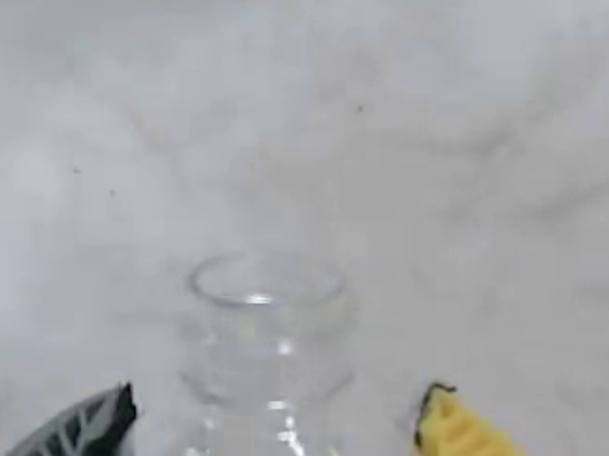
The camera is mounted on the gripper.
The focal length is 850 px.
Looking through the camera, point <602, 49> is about 6.0 inches away.
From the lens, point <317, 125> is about 6.0 inches away.
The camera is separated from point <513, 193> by 5.9 inches.
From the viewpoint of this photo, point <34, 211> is 6.1 inches away.
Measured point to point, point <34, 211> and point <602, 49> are 4.1 inches apart.
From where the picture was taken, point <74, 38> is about 6.1 inches away.
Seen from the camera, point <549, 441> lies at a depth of 5.8 inches.
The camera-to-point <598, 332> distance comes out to 5.9 inches.
